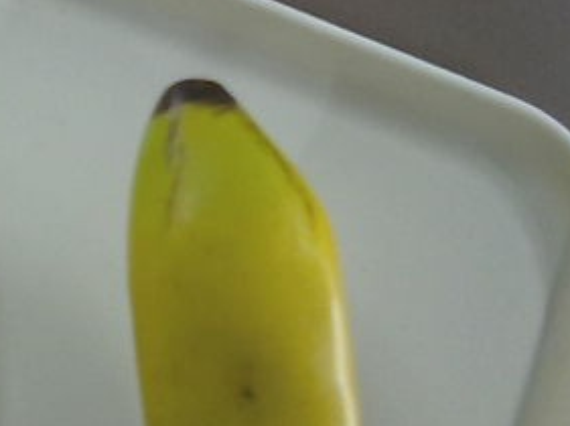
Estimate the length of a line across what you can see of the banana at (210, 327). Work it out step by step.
Physical span ≈ 2.9 cm
Opposite edges: (134, 335), (346, 314)
Apparent span = √((346 - 134)² + (335 - 314)²) = 213 px
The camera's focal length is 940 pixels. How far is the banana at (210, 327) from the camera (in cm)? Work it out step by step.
Distance from the camera = focal length · physical span / apparent span = 940 · 2.9 / 213 = 12.8 cm
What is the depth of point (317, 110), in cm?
19.5
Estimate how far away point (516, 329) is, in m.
0.192
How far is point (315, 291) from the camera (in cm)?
12.7
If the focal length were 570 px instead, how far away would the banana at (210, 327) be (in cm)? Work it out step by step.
Distance from the camera = focal length · physical span / apparent span = 570 · 2.9 / 213 = 7.8 cm
